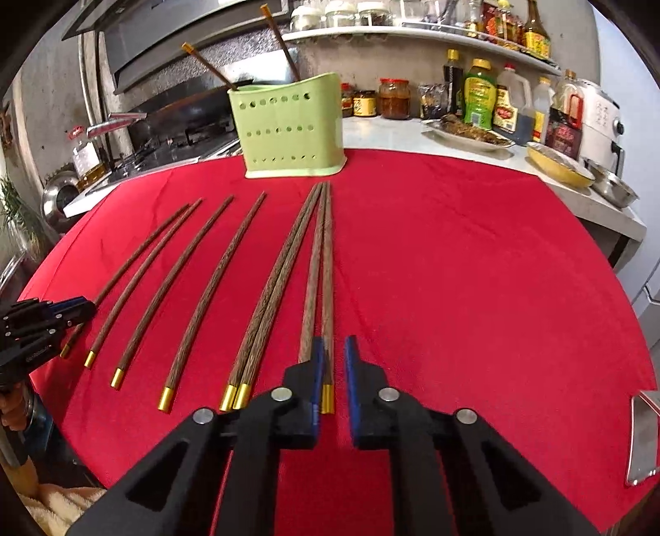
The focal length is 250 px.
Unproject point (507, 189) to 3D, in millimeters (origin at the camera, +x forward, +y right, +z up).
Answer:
(275, 241, 127)

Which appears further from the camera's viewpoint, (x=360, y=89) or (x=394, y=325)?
(x=360, y=89)

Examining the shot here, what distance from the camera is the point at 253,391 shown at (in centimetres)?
12.6

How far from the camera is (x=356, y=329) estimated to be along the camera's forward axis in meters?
0.151

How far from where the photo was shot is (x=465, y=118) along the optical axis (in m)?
0.579

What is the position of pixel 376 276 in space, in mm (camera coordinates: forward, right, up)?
(180, 31, 3)

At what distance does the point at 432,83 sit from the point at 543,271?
723 millimetres

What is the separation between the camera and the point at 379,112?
0.663 m

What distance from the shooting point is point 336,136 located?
29.3 centimetres

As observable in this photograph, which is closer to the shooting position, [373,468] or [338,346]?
[373,468]

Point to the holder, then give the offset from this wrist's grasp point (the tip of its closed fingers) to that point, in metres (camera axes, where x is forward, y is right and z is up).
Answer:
(288, 128), offset (0.143, -0.057, 0.228)

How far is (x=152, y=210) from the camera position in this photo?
1.013 ft

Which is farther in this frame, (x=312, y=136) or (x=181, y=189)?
(x=181, y=189)

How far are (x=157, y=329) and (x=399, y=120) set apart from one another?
0.756 metres

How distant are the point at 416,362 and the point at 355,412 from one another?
0.233 ft

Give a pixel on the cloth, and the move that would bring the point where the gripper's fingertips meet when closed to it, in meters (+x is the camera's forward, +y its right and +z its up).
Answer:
(474, 288), offset (0.036, 0.101, 0.031)

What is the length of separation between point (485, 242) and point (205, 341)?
241 mm

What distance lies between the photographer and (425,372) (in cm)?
12.7

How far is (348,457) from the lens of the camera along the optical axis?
3.93 inches
